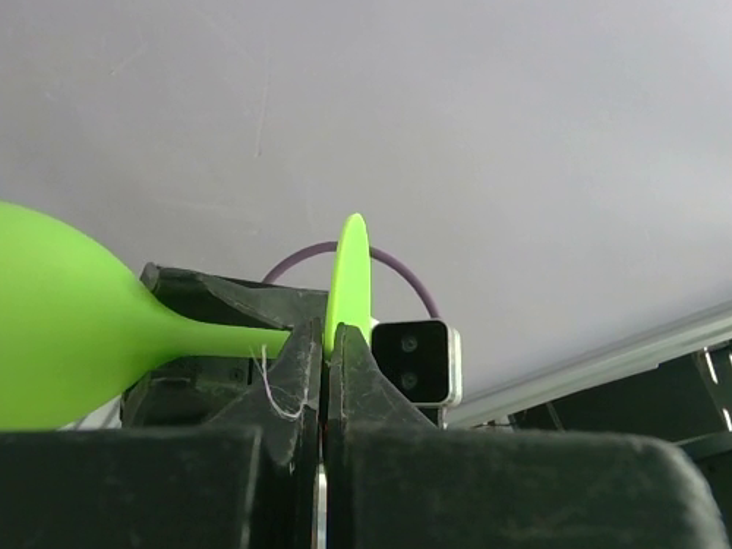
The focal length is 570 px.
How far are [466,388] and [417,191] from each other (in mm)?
298

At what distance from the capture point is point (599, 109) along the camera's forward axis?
24.85 inches

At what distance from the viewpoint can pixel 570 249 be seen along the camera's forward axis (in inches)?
27.94

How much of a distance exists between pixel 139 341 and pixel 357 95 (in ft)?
1.671

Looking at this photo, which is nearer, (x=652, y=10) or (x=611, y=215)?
(x=652, y=10)

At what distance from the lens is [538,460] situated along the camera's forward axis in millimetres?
34

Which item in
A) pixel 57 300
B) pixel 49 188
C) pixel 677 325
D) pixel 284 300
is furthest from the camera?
pixel 677 325

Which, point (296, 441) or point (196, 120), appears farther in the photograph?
point (196, 120)

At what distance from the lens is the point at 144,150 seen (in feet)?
2.119

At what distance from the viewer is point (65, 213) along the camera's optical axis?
679 mm

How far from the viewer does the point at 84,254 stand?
161 mm

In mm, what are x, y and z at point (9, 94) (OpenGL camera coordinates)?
(-402, 203, -616)

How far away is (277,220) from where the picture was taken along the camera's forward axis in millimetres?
687

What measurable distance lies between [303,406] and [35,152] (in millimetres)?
692

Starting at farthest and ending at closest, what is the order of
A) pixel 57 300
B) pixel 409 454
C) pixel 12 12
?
pixel 12 12, pixel 57 300, pixel 409 454

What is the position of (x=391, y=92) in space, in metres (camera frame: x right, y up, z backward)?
(0.027, 0.196, -0.618)

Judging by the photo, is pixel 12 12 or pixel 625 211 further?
pixel 625 211

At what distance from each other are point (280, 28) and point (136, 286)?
49.4 cm

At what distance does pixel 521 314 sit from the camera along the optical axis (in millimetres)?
751

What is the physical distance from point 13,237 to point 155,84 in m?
0.518

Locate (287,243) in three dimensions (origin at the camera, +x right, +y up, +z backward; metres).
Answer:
(-0.097, 0.038, -0.701)

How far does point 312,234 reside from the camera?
69.6cm

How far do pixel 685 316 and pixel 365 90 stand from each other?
0.503 m
